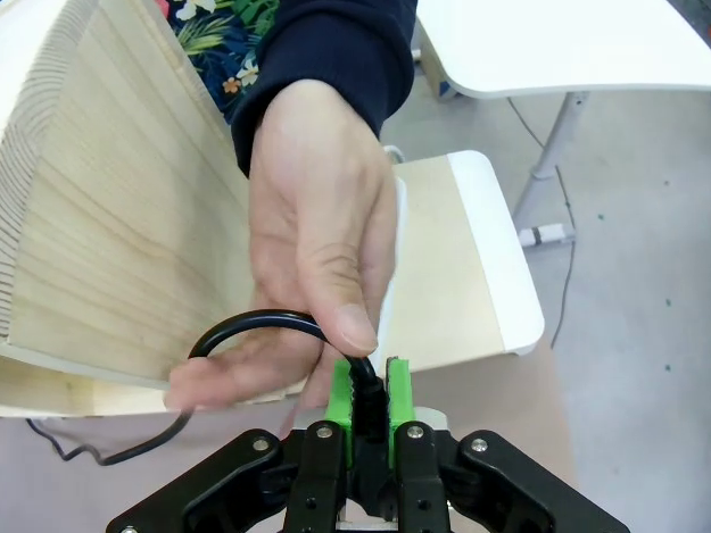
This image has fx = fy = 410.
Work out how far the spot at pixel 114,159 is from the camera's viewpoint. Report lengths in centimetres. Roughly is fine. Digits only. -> 14
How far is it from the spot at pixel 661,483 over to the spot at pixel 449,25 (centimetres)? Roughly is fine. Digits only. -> 149
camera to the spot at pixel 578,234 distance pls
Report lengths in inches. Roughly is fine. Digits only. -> 52
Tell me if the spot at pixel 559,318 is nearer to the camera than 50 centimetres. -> no
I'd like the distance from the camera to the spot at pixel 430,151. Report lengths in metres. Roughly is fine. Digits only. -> 1.54
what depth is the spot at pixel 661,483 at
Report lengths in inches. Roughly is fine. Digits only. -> 38
